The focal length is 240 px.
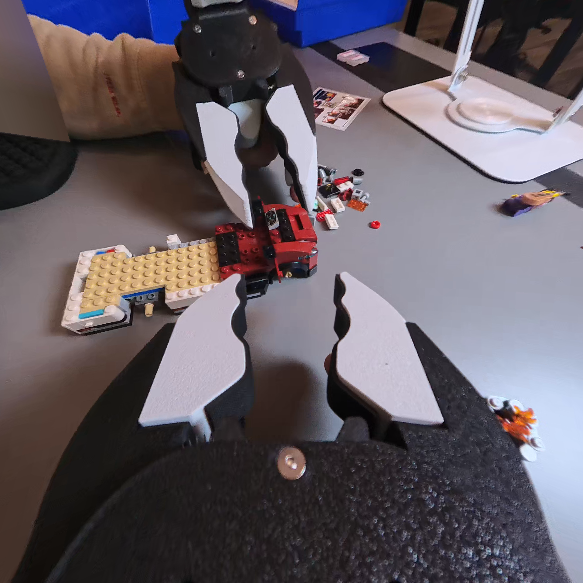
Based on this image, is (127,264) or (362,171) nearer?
(127,264)

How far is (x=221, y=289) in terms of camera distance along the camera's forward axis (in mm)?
111

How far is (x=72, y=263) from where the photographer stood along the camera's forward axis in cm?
21.1

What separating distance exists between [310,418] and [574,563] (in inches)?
5.28

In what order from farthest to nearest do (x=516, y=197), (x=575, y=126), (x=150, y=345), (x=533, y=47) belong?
(x=533, y=47) > (x=575, y=126) > (x=516, y=197) > (x=150, y=345)

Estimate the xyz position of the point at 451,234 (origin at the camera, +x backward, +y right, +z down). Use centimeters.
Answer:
(-21.8, 14.2, -5.1)

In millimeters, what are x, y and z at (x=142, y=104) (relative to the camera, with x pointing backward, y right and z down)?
(-260, -158, -199)

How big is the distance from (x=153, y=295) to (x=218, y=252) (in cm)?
5.7

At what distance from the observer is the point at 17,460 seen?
0.456 feet

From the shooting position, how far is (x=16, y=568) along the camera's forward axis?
11.7 cm

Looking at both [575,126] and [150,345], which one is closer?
[150,345]

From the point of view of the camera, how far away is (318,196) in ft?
0.81

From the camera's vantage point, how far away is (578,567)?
11.3 centimetres

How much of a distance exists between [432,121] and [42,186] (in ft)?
1.48

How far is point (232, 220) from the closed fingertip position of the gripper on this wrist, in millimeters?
120

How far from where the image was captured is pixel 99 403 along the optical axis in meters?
0.06

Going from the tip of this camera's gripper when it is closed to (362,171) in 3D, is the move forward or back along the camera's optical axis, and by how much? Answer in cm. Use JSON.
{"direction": "forward", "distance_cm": 11.6}

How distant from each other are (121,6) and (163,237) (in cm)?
52.1

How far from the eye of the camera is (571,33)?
1.16m

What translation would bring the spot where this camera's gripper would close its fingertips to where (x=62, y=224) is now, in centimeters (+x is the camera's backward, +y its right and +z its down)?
(-9.2, -22.0, -5.6)

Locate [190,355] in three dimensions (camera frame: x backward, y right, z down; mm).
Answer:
(-78, -32, 20)

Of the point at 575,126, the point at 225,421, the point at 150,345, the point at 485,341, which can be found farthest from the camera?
the point at 575,126

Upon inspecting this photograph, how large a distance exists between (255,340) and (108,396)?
0.11m

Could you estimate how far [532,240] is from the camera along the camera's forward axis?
0.21m

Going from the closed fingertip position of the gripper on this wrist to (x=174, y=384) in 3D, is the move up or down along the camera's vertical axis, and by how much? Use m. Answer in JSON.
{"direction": "down", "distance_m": 0.035}

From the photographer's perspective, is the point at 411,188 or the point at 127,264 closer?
the point at 127,264

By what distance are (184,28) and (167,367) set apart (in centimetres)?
23.0
